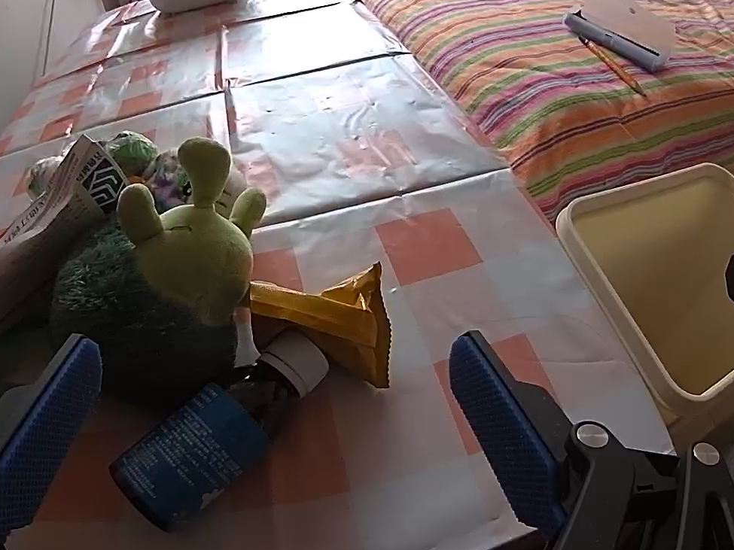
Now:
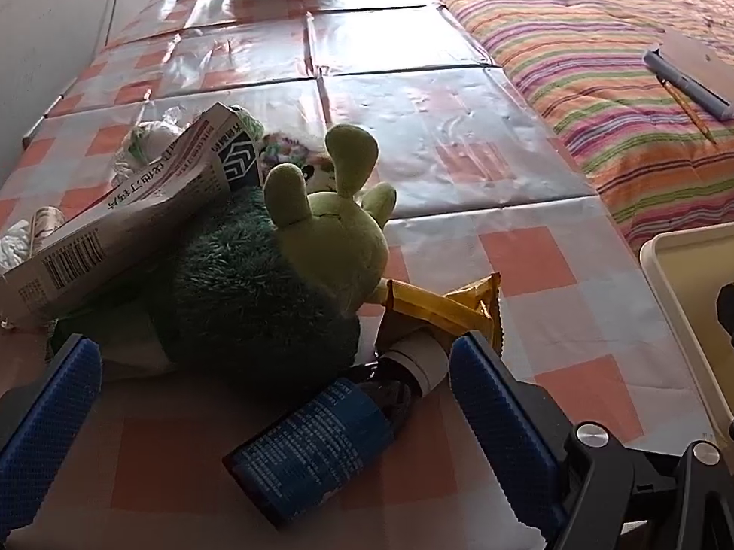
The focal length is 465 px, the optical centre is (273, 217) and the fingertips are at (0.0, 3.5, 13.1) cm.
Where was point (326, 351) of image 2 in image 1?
[184, 359]
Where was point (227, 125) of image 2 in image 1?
[88, 155]
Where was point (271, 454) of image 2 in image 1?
[144, 458]
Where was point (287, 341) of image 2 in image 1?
[138, 352]
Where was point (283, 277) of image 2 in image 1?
[134, 291]
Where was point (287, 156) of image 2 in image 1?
[173, 173]
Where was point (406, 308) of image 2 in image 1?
[264, 310]
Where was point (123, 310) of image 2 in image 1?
[34, 336]
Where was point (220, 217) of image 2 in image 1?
[86, 241]
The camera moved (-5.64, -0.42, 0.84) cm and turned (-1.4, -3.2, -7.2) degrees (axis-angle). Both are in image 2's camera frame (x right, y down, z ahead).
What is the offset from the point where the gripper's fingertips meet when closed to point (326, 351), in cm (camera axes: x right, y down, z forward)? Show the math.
In image 1: (184, 359)
Lens distortion: small
Corrected for the turn = (184, 359) rotated by (1.4, 3.2, 7.2) degrees = (195, 335)
Parallax in x = 195 − 326 = -131 px
Pixels from centre = 195 − 273 = -78 px
Depth = (focal length × move right − pixels from centre × move ahead) ÷ parallax = (465 × (-5.64) − (-78) × 0.84) ÷ (-131) = (-2622.6 − (-65.52)) ÷ (-131) = -2557.08 ÷ (-131) = 19.5 cm
Right of the camera ≈ 2.3 cm
Down from the camera ≈ 5.8 cm
Offset = (right, down, depth) − fingertips = (2.3, 5.8, 19.5) − (0.0, 3.5, 13.1) = (2.3, 2.3, 6.4) cm
Between the fingers? no
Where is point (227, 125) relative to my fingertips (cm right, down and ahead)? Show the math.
In image 1: (88, 155)
Lens distortion: too large to triangulate
Depth by eye ≈ 22.5 cm
Right of the camera ≈ -2.2 cm
Down from the camera ≈ -4.6 cm
Offset = (right, down, depth) − fingertips = (-2.2, -4.6, 22.5) − (0.0, 3.5, 13.1) = (-2.2, -8.1, 9.4) cm
Between the fingers? no
